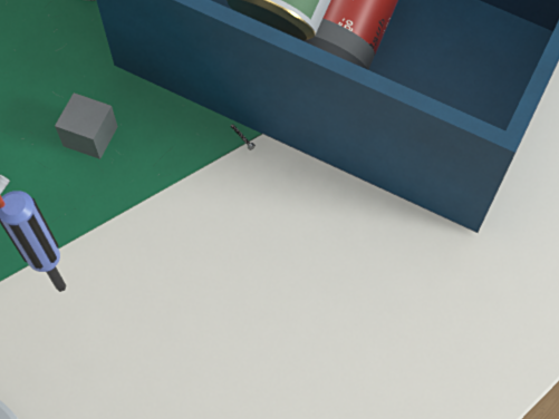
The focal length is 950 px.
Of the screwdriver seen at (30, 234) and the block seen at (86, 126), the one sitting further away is the block.
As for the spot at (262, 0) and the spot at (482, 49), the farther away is the spot at (482, 49).
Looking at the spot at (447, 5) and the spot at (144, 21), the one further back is the spot at (447, 5).
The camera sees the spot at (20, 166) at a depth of 27.3 in.
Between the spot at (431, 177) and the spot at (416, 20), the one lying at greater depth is the spot at (416, 20).
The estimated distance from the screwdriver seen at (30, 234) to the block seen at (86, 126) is 8.1 in.
